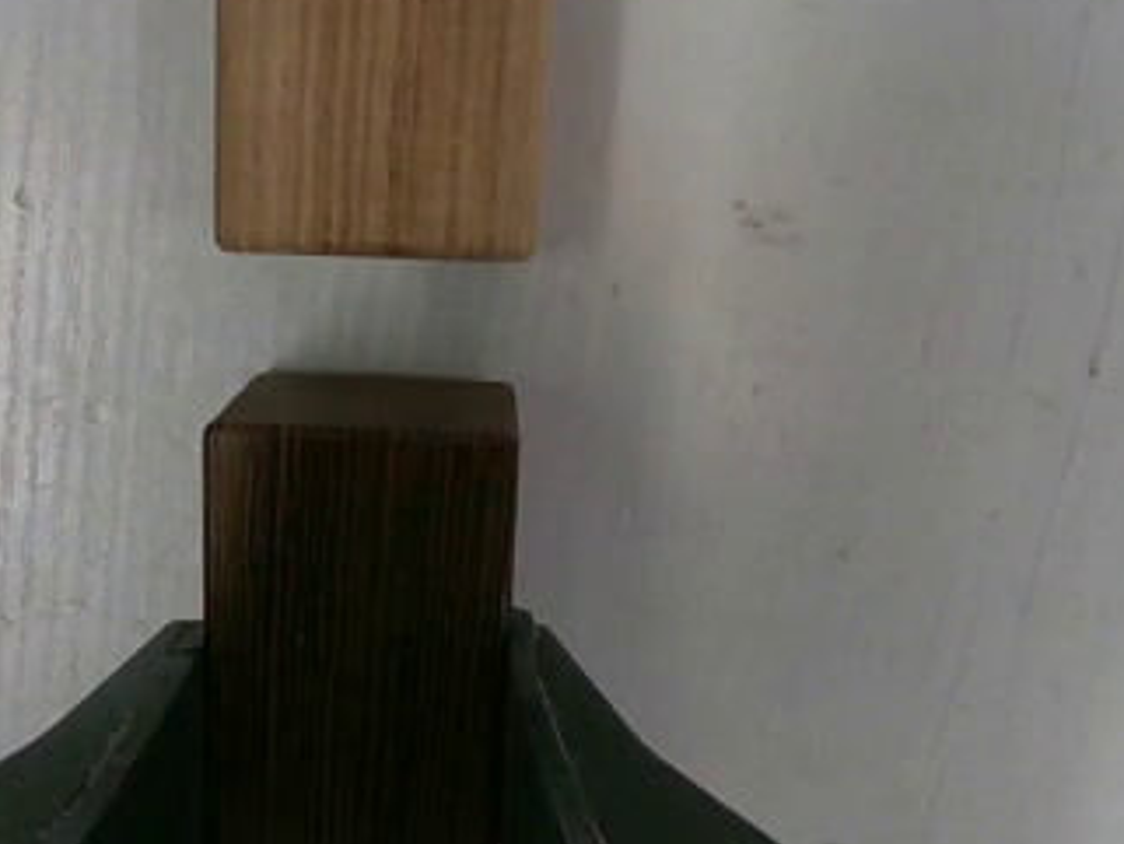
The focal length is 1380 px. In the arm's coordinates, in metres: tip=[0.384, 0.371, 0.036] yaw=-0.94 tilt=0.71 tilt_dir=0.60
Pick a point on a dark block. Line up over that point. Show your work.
Dark block: at (358, 488)
Spot straight below the gripper: (359, 652)
Error right in the image ≈ 0.000 m
Error up in the image ≈ 0.021 m
Image right, in the arm's axes = (cos(yaw), sin(yaw)) = (cos(-0.94), sin(-0.94)) = (0.590, -0.808)
Image up, in the arm's axes = (-sin(yaw), cos(yaw)) = (0.808, 0.590)
Move = error right × image right + error up × image up = 0.000 × (0.590, -0.808) + 0.021 × (0.808, 0.590) = (0.017, 0.012) m
Goal = tip + move = (0.384, 0.371) + (0.017, 0.012) = (0.401, 0.383) m
Length of the move = √(0.017² + 0.012²) = 0.021 m
Lined up before the move (within 0.02 m)? 0.021 ≥ 0.02, so no
